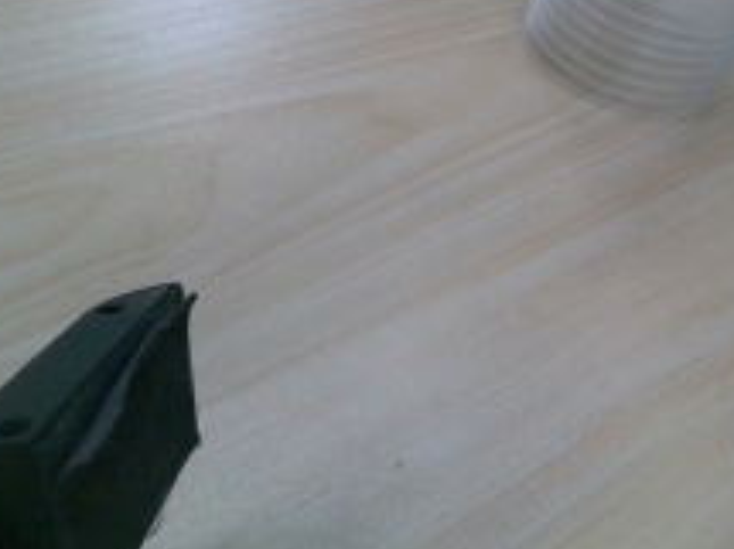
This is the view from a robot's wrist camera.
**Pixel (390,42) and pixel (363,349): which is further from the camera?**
pixel (390,42)

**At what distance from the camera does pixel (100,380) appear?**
7.6 centimeters

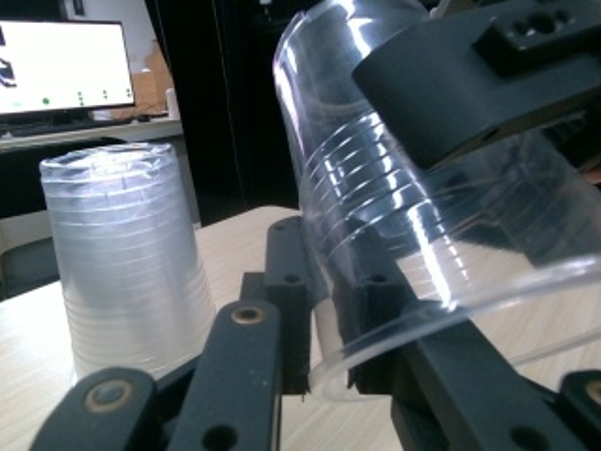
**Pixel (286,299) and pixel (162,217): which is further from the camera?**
pixel (162,217)

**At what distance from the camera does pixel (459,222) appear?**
7.1 centimeters

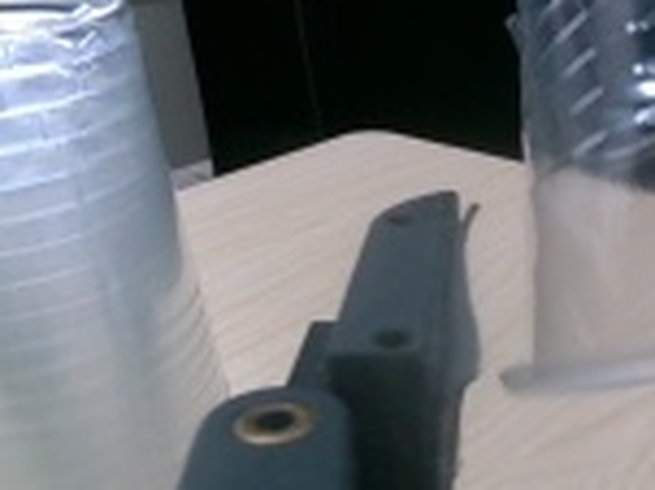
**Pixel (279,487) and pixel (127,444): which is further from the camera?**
pixel (127,444)

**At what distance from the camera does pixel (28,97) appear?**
14.5 centimeters

